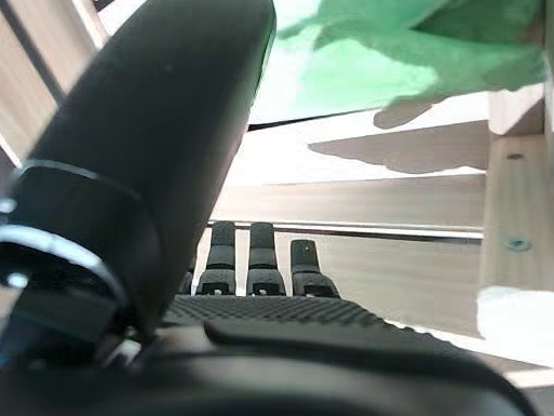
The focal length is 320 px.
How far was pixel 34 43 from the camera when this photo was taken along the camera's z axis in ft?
0.680

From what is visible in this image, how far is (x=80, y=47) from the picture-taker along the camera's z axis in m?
0.230

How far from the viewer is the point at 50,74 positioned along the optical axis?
0.715 ft

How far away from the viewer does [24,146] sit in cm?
21.2
